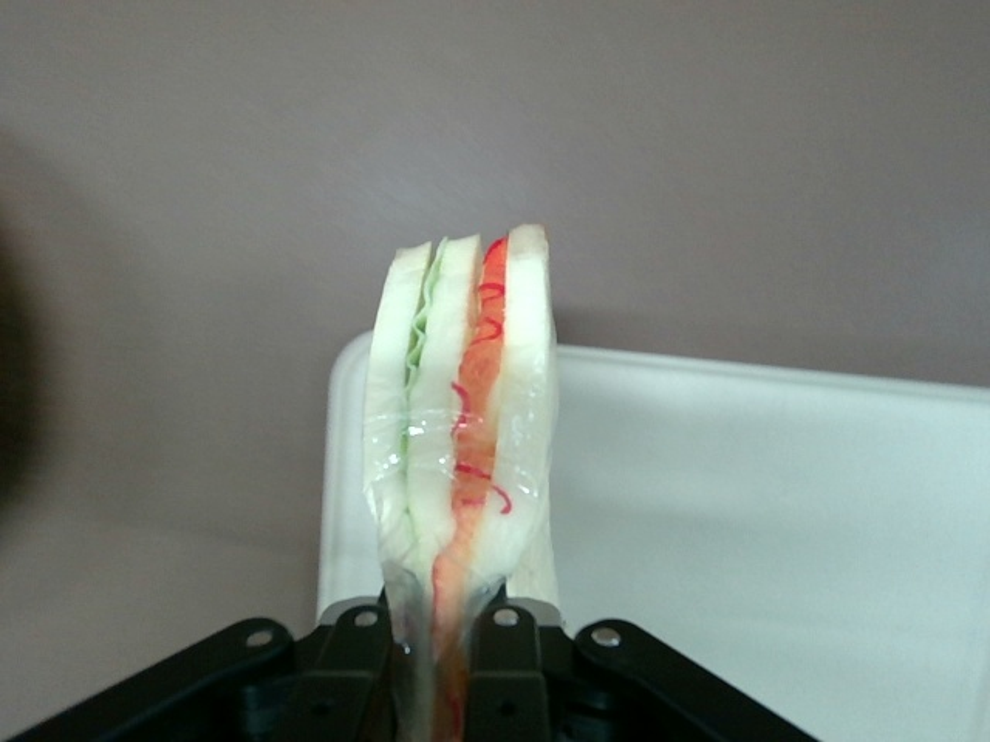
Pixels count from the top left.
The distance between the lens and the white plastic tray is 0.319 meters.
